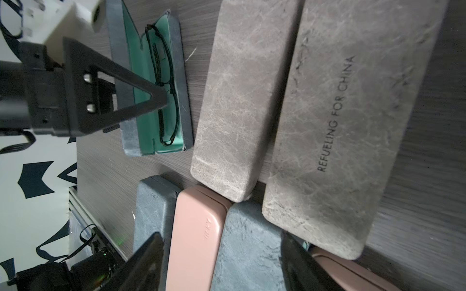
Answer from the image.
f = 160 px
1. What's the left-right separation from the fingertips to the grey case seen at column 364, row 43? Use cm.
Around 7.6cm to the right.
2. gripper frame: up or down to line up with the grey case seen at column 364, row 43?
Move up.
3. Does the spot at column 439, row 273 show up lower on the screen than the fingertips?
Yes.
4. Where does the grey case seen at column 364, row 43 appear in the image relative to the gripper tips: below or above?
In the image, the grey case seen at column 364, row 43 is above the gripper tips.
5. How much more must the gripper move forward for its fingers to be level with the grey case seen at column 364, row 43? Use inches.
It's 1.7in.
